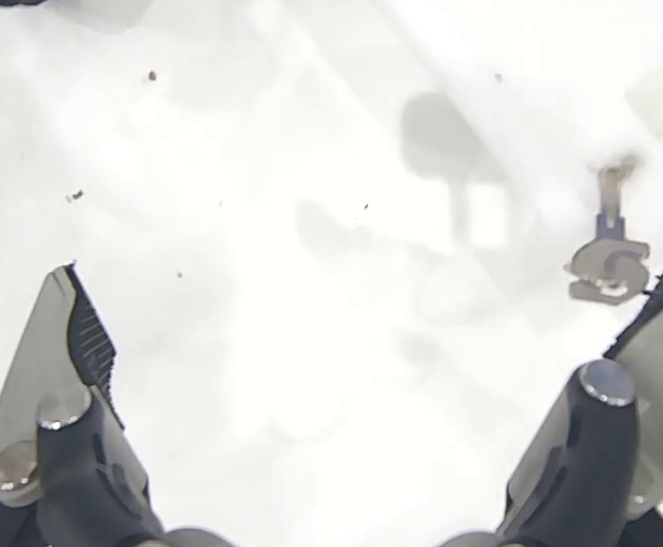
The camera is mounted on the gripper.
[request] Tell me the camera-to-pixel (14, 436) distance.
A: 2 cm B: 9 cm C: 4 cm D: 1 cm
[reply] B
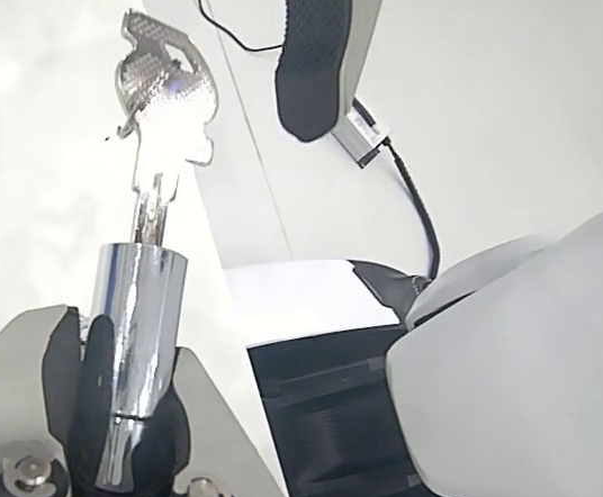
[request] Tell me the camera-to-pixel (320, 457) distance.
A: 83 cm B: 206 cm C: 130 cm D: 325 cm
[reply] A
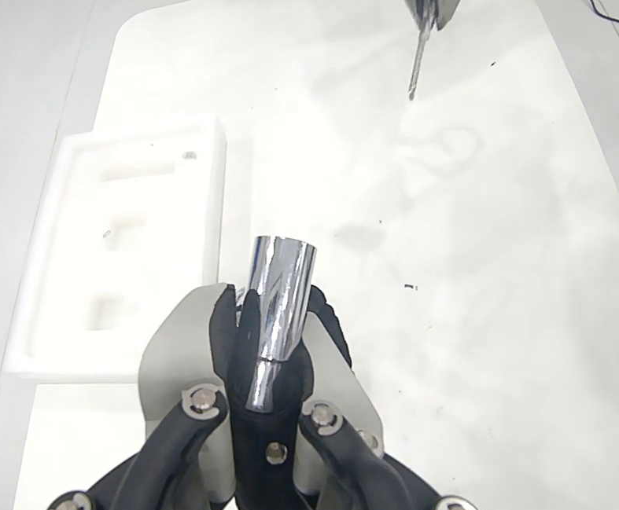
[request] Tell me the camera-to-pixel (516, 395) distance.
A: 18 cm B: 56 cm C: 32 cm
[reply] C
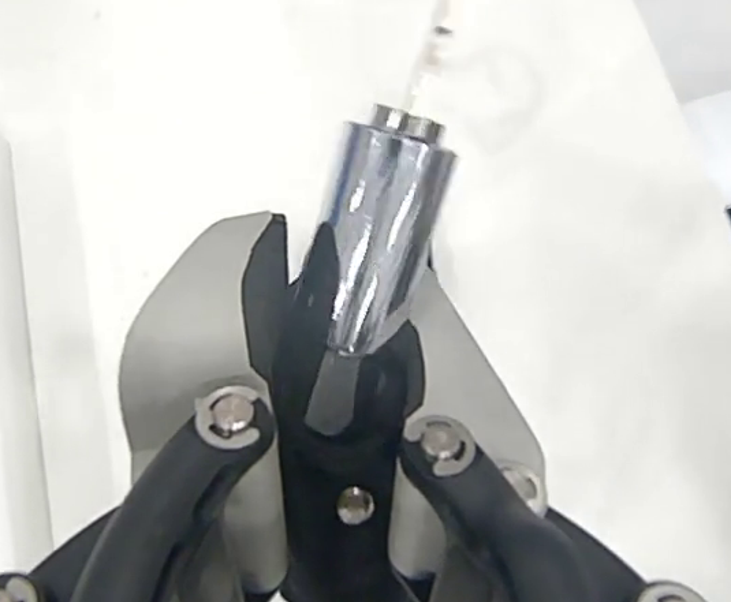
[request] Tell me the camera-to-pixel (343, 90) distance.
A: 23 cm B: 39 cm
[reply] B
